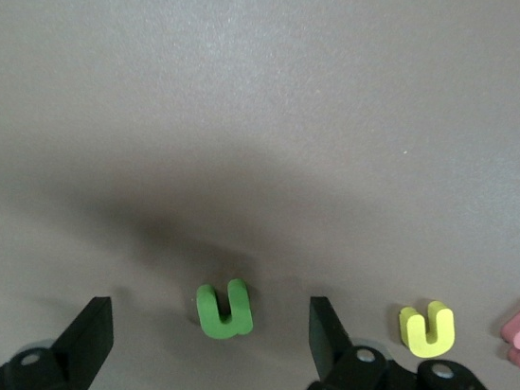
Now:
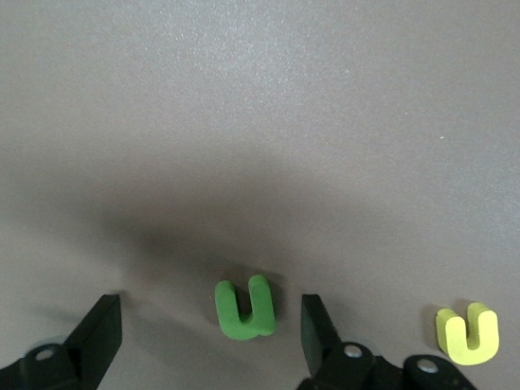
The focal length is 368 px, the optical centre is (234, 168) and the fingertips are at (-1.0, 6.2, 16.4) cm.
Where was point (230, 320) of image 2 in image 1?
[211, 320]
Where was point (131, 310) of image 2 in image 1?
[124, 303]
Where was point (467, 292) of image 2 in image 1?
[427, 292]
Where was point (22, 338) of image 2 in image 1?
[19, 330]
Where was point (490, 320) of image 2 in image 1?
[447, 317]
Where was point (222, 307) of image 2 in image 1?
[203, 309]
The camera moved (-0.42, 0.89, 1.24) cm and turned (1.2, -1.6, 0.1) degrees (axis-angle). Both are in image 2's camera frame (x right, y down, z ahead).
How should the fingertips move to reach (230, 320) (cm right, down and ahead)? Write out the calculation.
In image 1: (211, 320)
Lens distortion: small
With the camera's turn undone = (211, 320) rotated by (-1.2, 1.6, -0.1) degrees = (221, 329)
Shift in x = 221 - 230 = -9 px, too small to triangulate
Depth by eye ~ 15.1 cm
Right of the camera = (x - centre x) * depth / focal length = (230 - 234) * 15.1 / 368 = -0.2 cm
Down from the camera = (y - centre y) * depth / focal length = (320 - 168) * 15.1 / 368 = 6.2 cm
From the fingertips = (right, down, depth) - fingertips = (-0.2, 6.2, 15.1) - (-1.0, 6.2, 16.4) = (0.8, 0.0, -1.3) cm
Would closing now pinch that exact spot? yes
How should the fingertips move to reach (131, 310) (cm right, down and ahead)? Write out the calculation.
In image 1: (124, 303)
Lens distortion: small
With the camera's turn undone = (124, 303) rotated by (-1.2, 1.6, -0.1) degrees = (135, 311)
Shift in x = 135 - 131 = 4 px, too small to triangulate
Depth by eye ~ 15.5 cm
Right of the camera = (x - centre x) * depth / focal length = (131 - 234) * 15.5 / 368 = -4.3 cm
Down from the camera = (y - centre y) * depth / focal length = (310 - 168) * 15.5 / 368 = 6.0 cm
From the fingertips = (right, down, depth) - fingertips = (-4.3, 6.0, 15.5) - (-1.0, 6.2, 16.4) = (-3.3, -0.2, -0.9) cm
Would closing now pinch that exact spot? maybe
